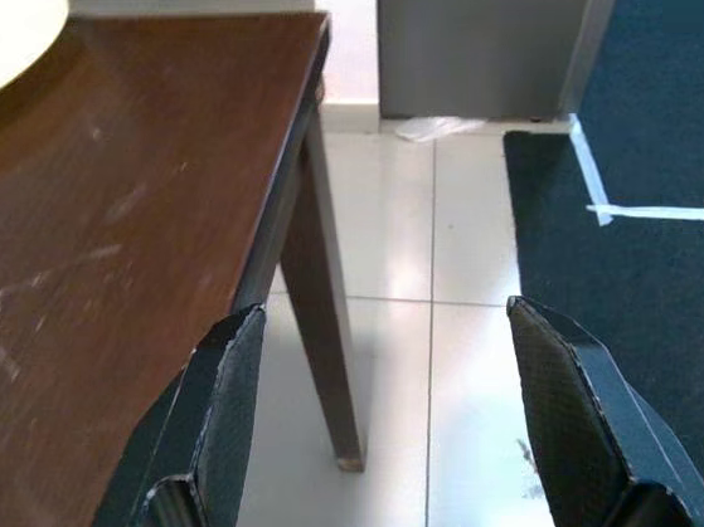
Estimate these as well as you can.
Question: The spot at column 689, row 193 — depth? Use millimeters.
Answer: Judging by eye, the spot at column 689, row 193 is 1099 millimetres from the camera.

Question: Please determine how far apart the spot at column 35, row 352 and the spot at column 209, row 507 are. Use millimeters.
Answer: The actual distance between the spot at column 35, row 352 and the spot at column 209, row 507 is close to 135 millimetres.

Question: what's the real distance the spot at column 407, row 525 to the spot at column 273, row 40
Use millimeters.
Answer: The direct distance between the spot at column 407, row 525 and the spot at column 273, row 40 works out to 686 millimetres.

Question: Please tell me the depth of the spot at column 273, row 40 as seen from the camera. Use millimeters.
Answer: The spot at column 273, row 40 sits 293 millimetres from the camera.

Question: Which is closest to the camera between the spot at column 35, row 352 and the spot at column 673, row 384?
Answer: Between the spot at column 673, row 384 and the spot at column 35, row 352, the nearer to the camera turns out to be the spot at column 35, row 352.

